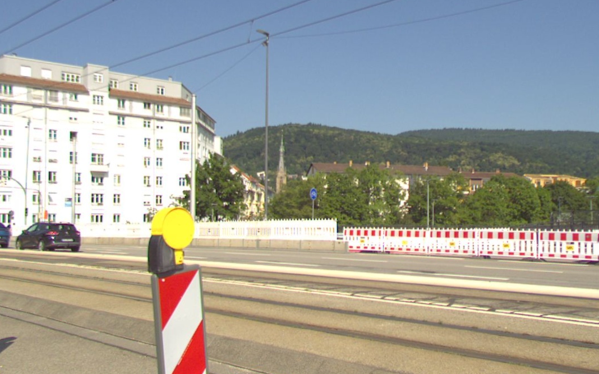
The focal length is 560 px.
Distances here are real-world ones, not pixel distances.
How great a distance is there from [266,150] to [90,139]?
56.2 m

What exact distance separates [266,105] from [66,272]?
2107 centimetres

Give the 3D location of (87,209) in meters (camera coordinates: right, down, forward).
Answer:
(-30.03, 3.24, 81.17)

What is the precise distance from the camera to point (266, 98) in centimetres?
3345

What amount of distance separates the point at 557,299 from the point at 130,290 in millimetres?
7027

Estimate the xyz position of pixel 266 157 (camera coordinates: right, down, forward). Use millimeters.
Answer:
(-1900, -1674, 33266)

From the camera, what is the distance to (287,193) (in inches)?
3059

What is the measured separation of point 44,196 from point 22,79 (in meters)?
16.2

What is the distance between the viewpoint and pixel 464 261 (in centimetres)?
1967

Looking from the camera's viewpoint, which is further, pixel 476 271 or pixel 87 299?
pixel 476 271

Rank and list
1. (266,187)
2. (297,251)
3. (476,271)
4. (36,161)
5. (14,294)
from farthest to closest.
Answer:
(36,161), (266,187), (297,251), (476,271), (14,294)

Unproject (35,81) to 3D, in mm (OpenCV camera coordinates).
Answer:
(-36747, -14337, 80860)

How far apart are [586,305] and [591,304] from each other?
3.9 inches

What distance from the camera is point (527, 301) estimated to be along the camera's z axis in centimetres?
801

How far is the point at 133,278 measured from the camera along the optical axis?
11920 mm

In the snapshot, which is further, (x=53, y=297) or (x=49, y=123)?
(x=49, y=123)

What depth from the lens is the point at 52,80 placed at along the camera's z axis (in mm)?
82087

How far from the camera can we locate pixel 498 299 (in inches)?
327

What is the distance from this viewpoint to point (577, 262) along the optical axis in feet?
63.4

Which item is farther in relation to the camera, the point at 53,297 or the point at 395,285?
the point at 395,285

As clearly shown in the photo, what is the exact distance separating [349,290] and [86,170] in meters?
78.1

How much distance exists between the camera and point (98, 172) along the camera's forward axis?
81570 mm

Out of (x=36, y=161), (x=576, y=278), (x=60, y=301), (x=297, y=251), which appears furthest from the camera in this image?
(x=36, y=161)
